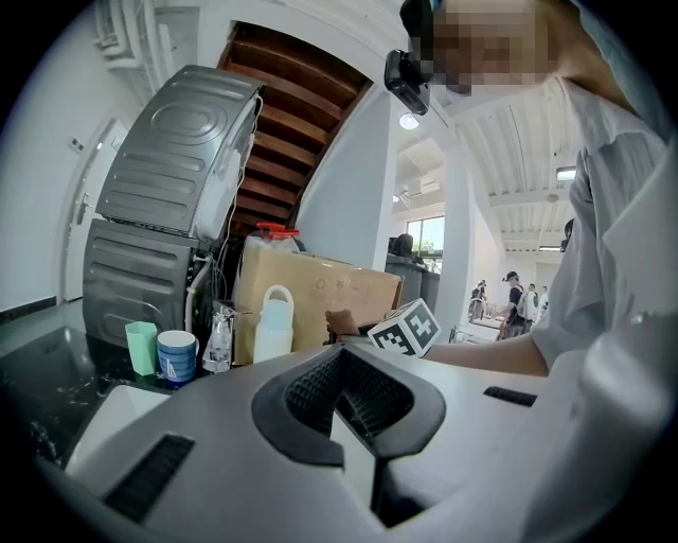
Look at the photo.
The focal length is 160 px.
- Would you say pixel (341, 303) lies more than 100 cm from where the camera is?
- Nope.
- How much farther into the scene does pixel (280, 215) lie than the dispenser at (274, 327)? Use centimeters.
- Approx. 180.4 cm.
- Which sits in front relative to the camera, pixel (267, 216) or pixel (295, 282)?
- Pixel (295, 282).
